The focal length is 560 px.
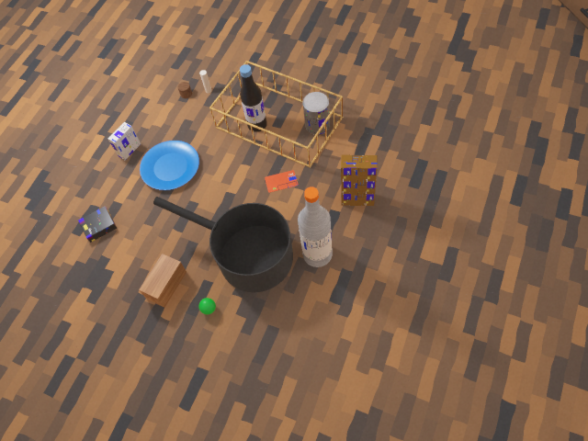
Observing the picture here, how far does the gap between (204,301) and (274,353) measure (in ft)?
0.697

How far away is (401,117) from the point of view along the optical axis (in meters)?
1.662

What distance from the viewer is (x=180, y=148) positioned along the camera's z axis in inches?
65.30

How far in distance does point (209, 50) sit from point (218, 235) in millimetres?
744

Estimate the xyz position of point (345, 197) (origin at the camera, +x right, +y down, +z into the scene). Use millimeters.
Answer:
(138, -62, 1491)

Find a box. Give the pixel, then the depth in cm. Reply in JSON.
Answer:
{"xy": [358, 179], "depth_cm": 141.4}

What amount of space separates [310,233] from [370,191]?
25.7 centimetres

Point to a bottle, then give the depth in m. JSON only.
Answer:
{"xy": [315, 231], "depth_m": 1.282}

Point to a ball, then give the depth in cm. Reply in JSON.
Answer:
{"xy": [207, 306], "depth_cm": 137.7}

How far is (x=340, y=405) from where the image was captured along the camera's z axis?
4.186 feet

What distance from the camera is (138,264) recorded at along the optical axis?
1.494 metres

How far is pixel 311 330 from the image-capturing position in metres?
1.367

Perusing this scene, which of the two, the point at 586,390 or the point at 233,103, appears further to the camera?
the point at 233,103

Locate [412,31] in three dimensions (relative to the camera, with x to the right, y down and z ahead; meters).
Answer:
(0.387, -0.614, 1.828)

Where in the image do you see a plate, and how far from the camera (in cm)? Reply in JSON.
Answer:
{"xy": [169, 164], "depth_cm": 164.1}

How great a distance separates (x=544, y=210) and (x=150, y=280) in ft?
3.385

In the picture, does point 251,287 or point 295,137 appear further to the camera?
point 295,137

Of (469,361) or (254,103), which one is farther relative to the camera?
(254,103)

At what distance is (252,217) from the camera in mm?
1478

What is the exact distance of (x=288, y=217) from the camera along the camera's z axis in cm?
152.7

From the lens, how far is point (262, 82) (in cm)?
174.0
